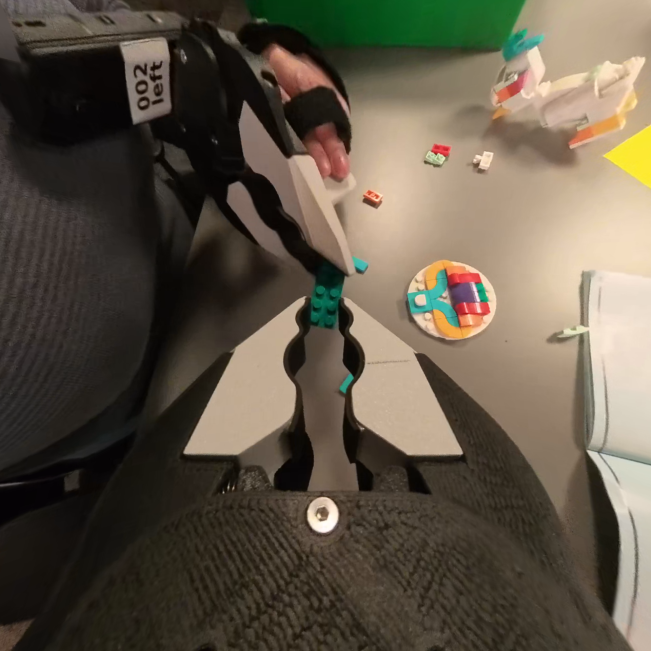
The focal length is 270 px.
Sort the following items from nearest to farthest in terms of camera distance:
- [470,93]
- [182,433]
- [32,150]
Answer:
[182,433] → [32,150] → [470,93]

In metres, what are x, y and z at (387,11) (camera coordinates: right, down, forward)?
(0.064, -0.321, 0.280)

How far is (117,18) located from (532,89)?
291mm

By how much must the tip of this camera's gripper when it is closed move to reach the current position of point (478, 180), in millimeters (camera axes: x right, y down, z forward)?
(135, -114, 88)

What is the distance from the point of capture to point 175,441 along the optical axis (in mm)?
67

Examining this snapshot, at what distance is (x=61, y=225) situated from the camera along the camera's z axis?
0.142 meters

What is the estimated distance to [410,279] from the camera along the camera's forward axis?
0.726 feet

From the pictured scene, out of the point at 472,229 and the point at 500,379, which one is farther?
the point at 472,229

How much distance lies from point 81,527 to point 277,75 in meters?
0.429

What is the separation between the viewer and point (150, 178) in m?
0.211

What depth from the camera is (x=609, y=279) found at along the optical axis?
0.643 ft

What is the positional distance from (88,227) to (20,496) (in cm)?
34.7

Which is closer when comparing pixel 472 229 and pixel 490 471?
pixel 490 471

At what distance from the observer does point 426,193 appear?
0.244 meters

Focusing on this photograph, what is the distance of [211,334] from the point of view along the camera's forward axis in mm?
230

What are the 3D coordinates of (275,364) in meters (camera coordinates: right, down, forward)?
(-0.016, 0.013, 0.091)

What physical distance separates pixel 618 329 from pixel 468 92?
259 mm

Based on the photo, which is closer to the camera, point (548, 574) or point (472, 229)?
point (548, 574)

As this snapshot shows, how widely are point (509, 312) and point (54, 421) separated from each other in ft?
1.041

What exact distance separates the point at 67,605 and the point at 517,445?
0.214 m

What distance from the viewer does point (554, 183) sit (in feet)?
0.752

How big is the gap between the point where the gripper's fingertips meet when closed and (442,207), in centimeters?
16.0

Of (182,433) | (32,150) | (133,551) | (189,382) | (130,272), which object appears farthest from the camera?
(189,382)

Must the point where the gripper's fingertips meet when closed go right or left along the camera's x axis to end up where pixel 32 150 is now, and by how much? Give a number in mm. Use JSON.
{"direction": "left", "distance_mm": 143}

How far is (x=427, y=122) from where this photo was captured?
26.9cm

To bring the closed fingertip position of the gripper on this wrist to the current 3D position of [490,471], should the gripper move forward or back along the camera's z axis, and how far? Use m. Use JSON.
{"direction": "back", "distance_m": 0.093}

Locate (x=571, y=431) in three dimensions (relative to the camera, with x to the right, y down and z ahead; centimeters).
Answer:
(15.7, 6.8, 17.4)
